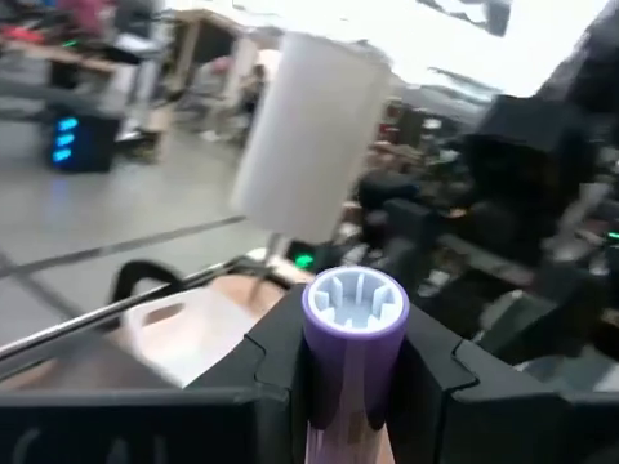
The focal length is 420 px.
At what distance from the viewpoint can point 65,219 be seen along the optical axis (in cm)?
247.1

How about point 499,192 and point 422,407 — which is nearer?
point 422,407

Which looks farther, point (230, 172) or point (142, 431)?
point (230, 172)

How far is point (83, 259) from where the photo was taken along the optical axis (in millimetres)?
2160

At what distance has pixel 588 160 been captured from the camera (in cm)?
21.5

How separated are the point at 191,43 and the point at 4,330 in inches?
164.20

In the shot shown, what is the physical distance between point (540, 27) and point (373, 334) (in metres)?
5.081

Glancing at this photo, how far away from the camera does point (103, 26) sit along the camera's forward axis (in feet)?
11.753

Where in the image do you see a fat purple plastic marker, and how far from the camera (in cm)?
(352, 338), 6.8 cm

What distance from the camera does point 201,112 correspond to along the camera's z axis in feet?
16.255

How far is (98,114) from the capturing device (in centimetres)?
318.4

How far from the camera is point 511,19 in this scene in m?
4.153

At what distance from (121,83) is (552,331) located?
15.612 ft

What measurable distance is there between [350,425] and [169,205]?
341.4 cm

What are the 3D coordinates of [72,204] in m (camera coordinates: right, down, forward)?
(-1.543, -0.180, 2.702)

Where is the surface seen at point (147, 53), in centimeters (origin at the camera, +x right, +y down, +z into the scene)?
(-161.9, -178.6, 416.1)

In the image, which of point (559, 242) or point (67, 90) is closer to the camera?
point (559, 242)

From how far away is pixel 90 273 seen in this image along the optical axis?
206.9cm
